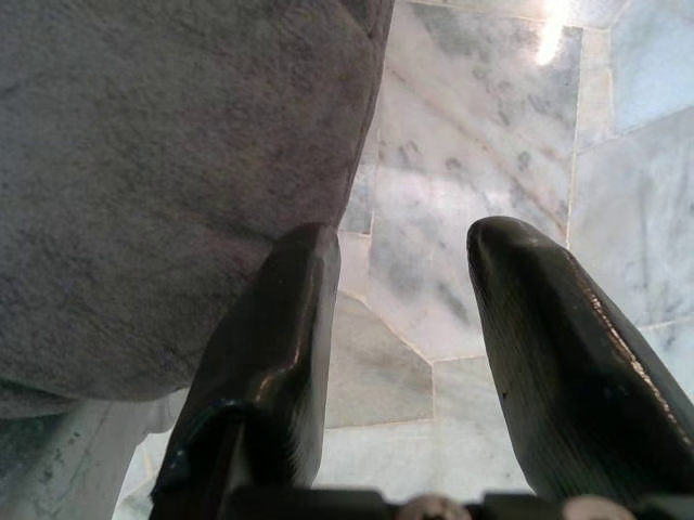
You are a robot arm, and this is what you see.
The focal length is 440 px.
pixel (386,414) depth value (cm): 63.1
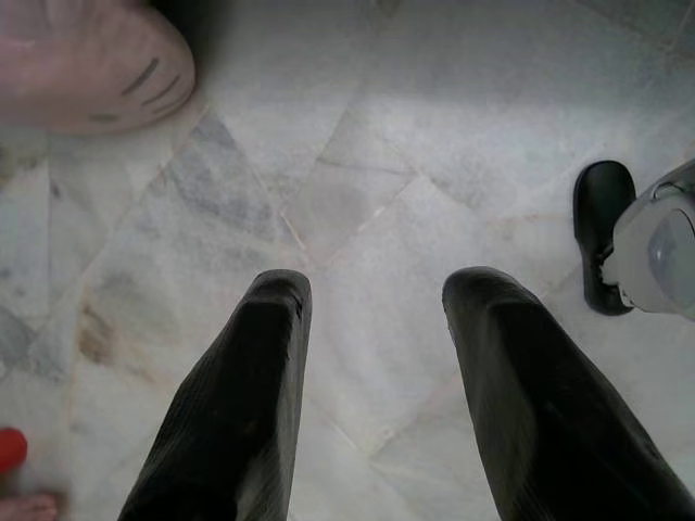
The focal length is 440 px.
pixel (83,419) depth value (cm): 85.0
